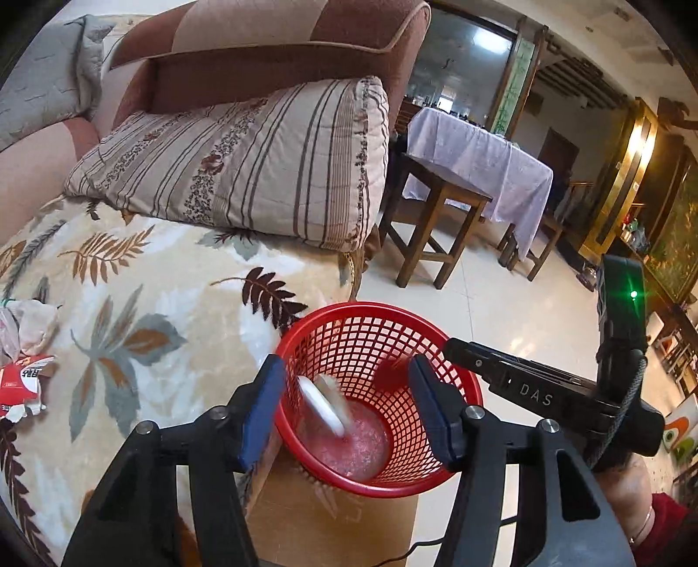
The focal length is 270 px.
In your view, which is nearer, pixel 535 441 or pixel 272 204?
pixel 535 441

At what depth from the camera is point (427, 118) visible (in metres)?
1.276

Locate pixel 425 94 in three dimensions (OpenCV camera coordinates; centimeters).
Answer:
(87.4, -221.6, 234.9)

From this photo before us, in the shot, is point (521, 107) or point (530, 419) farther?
point (521, 107)

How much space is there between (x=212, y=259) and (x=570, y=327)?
1.941 meters

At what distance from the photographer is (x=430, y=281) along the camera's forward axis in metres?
1.214

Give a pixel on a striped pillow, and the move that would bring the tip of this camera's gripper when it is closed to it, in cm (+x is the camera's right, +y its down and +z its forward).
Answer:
[244,157], offset (-16.5, -24.7, 23.6)

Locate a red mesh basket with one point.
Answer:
(332,319)

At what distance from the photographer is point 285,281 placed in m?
0.323

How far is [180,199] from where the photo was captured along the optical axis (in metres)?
0.359

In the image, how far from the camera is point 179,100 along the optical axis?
0.488 meters

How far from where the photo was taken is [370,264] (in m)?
1.191

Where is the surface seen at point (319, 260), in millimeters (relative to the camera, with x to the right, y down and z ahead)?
(-40, -43, 380)

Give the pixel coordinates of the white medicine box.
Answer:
(320, 403)

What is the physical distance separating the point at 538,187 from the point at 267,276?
1741mm

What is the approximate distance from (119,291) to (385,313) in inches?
12.80

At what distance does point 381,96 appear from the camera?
354mm

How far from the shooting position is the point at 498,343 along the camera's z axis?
1.009 m

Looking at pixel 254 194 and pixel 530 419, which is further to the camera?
pixel 530 419

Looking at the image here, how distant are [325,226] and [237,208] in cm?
13.3
